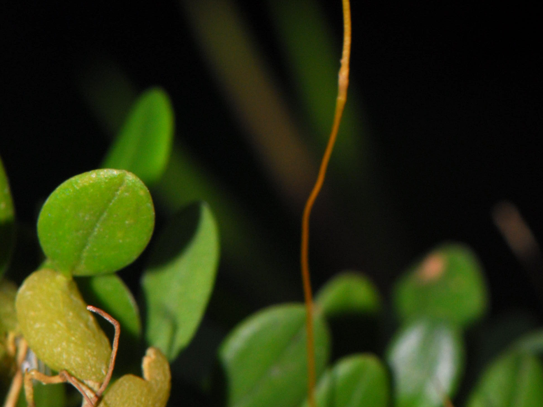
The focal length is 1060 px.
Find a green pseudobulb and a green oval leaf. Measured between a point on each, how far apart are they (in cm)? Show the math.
Green pseudobulb: pixel (61, 326), depth ~ 8.7 cm
Green oval leaf: pixel (180, 278), depth ~ 9.9 cm
Gap in the image plane ~ 0.8 cm
Depth gap = 9.9 - 8.7 = 1.2 cm
Straight-line distance = sqrt(gap in the image plane**2 + depth gap**2) = sqrt(0.8**2 + 1.2**2) = 1.4 cm
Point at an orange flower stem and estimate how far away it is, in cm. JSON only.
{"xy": [313, 197], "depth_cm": 8.8}
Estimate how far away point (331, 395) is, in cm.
10.7
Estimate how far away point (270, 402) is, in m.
0.106
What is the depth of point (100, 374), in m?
0.087
